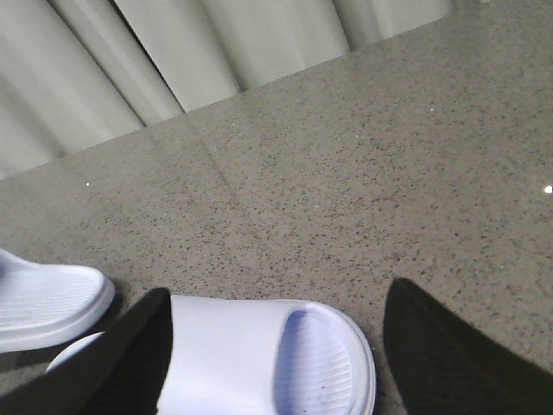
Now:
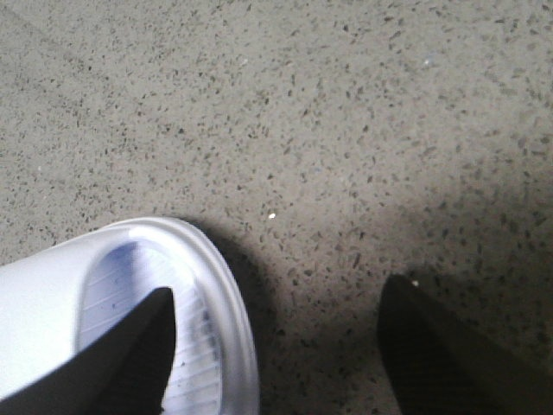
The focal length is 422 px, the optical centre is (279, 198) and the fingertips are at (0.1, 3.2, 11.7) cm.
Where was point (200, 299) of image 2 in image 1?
[344, 351]
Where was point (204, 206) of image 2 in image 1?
[344, 308]
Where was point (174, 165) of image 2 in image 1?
[329, 279]
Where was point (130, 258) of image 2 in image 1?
[299, 321]
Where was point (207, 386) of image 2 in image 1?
[340, 399]
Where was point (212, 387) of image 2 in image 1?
[344, 399]
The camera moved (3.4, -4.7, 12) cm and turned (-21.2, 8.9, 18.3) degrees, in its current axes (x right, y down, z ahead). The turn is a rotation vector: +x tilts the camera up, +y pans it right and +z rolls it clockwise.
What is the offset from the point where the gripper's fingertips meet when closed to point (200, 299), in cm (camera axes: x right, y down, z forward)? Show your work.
In image 1: (344, 351)
Lens distortion: small
Without the rotation = (344, 351) rotated by (21.2, -8.9, -18.3) degrees = (294, 174)
Shift in y = 174 - 299 = -125 px
Pixels from centre = 174 - 198 = -24 px
Depth = (focal length * move down - pixels from centre * move ahead) / shift = (422 * (-4.7) - (-24) * 12) / (-125) = (-1983.4 - (-288)) / (-125) = -1695.4 / (-125) = 13.6 cm
Right of the camera = (x - centre x) * depth / focal length = (200 - 279) * 13.6 / 422 = -2.5 cm
Down from the camera = (y - centre y) * depth / focal length = (299 - 198) * 13.6 / 422 = 3.3 cm
From the fingertips = (right, down, depth) - fingertips = (-2.5, 3.3, 13.6) - (0.1, 3.2, 11.7) = (-2.6, 0.1, 1.9) cm
Between the fingers? no
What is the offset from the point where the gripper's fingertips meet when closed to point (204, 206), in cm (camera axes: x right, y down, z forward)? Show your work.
In image 1: (344, 308)
Lens distortion: small
Without the rotation = (344, 308) rotated by (21.2, -8.9, -18.3) degrees = (283, 136)
Shift in x = 283 - 204 = 79 px
Pixels from centre = 283 - 279 = 4 px
Depth = (focal length * move right - pixels from centre * move ahead) / shift = (422 * 3.4 - 4 * 12) / 79 = (1434.8 - 48) / 79 = 1386.8 / 79 = 17.6 cm
Right of the camera = (x - centre x) * depth / focal length = (204 - 279) * 17.6 / 422 = -3.1 cm
Down from the camera = (y - centre y) * depth / focal length = (206 - 198) * 17.6 / 422 = 0.3 cm
From the fingertips = (right, down, depth) - fingertips = (-3.1, 0.3, 17.6) - (0.1, 3.2, 11.7) = (-3.2, -2.9, 5.9) cm
Between the fingers? no
